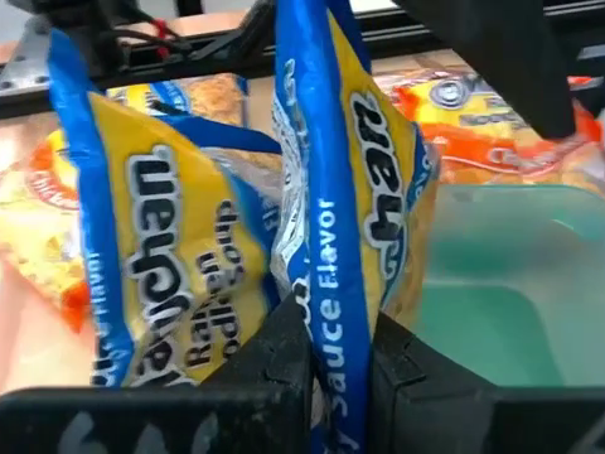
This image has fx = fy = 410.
Operator: Using depth, how far is the point at 333,348 from the point at 216,251?
Robot: ~53 mm
Operator: Depth-wise, which is further back, the point at 509,49 or the point at 501,307?
Robot: the point at 501,307
Operator: Say whether the point at 56,289 sits closer to the lens than the point at 216,251 does.
Robot: no
Operator: The point at 333,348 and the point at 523,302: which of them is farther from the lens?
Robot: the point at 523,302
